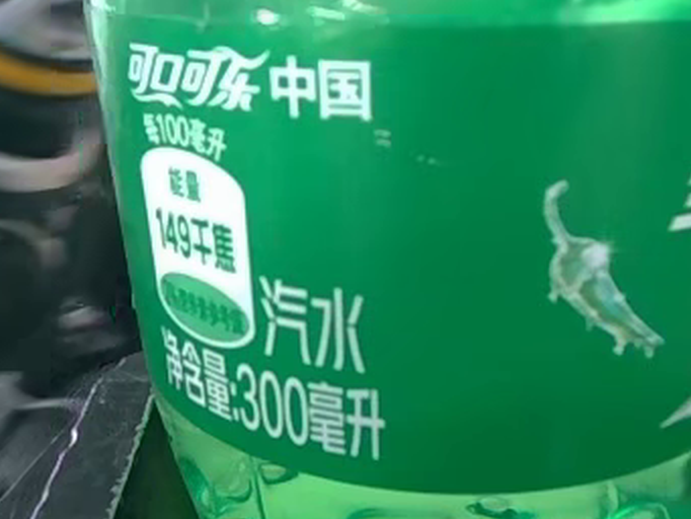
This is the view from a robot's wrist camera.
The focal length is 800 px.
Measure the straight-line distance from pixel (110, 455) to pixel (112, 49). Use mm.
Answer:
32 mm.
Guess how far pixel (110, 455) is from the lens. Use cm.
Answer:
6.6 cm.
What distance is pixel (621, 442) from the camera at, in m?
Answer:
0.059 m.
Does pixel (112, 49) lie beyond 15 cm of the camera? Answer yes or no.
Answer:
No.
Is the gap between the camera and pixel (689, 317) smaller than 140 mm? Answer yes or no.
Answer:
Yes.
